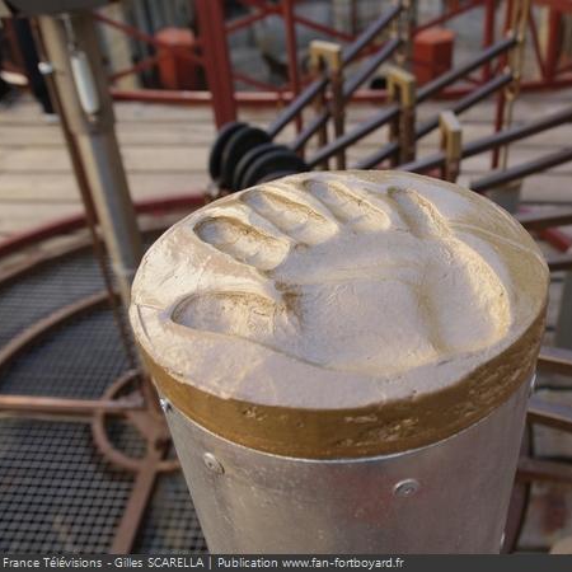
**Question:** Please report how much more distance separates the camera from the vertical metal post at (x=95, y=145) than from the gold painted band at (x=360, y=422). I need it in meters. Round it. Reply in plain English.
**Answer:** Around 0.57 m, I think.

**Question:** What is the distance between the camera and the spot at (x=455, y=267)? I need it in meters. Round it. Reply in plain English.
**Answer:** Close to 0.61 m.

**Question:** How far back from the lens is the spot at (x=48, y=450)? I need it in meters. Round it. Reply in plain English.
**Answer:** Maybe 1.36 m.

